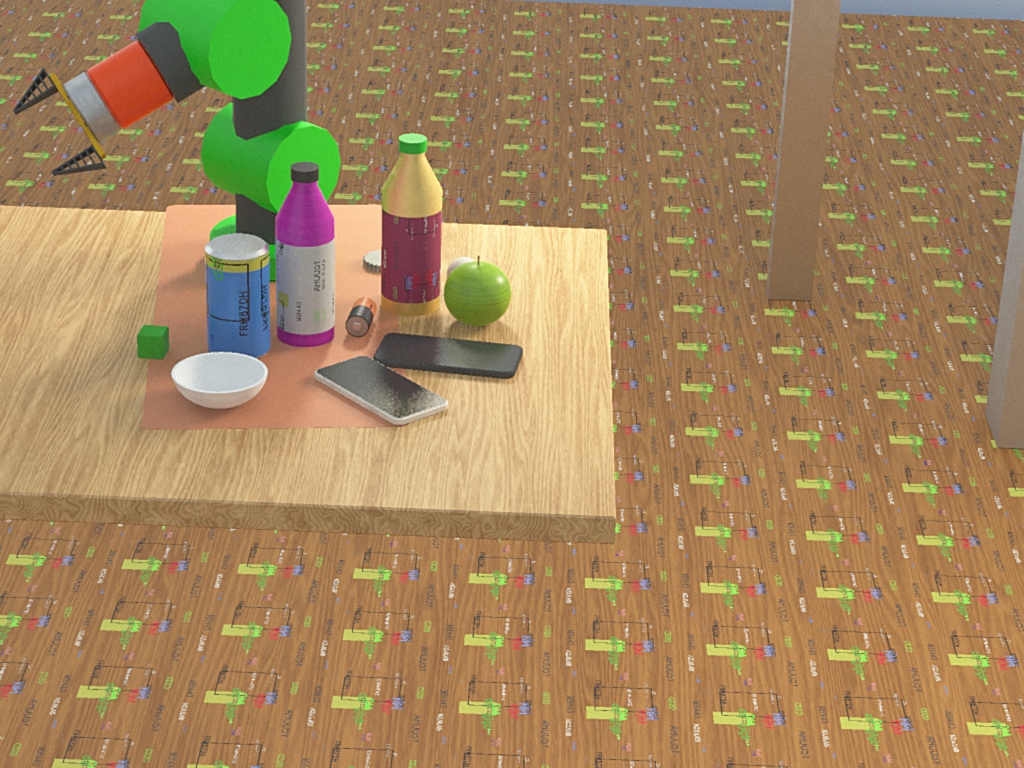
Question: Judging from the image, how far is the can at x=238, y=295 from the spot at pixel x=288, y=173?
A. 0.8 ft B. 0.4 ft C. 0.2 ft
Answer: A

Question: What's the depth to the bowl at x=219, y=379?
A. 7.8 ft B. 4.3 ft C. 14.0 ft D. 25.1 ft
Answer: A

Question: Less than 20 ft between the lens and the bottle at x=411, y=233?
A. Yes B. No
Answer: A

